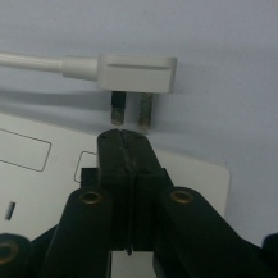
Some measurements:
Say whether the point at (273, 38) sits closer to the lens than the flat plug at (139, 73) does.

no

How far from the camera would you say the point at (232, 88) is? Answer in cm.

15.8 centimetres

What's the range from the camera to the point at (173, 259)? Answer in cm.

6.7 centimetres

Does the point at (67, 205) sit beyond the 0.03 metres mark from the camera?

yes

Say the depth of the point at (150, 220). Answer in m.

0.078 metres

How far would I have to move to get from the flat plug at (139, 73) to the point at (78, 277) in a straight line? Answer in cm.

9.0 centimetres

